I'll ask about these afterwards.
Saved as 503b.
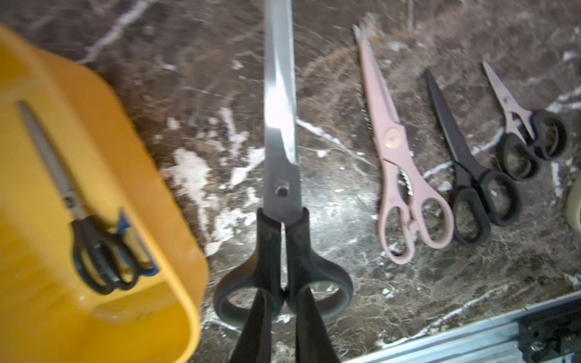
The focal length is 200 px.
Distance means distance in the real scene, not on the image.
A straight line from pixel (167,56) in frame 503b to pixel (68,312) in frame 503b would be 255 mm long.
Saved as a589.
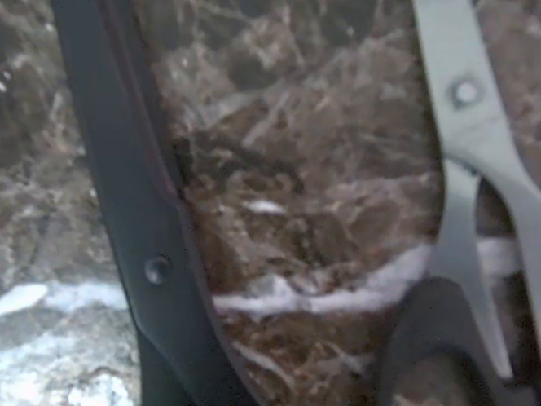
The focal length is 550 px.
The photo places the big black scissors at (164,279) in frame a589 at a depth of 95 mm.
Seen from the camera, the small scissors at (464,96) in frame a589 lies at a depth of 97 mm.
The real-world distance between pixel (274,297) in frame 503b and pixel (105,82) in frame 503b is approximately 198 mm.
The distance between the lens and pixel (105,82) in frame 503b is 161 mm.
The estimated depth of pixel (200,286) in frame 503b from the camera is 181 mm.
